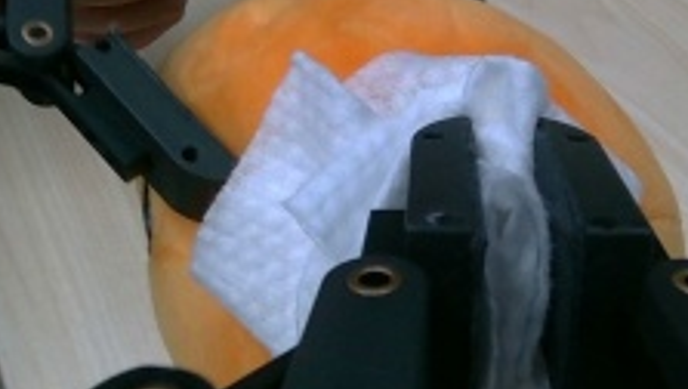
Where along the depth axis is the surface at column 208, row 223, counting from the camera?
10.7 centimetres
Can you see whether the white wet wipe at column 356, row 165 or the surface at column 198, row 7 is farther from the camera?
the surface at column 198, row 7
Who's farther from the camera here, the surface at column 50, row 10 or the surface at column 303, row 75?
the surface at column 50, row 10
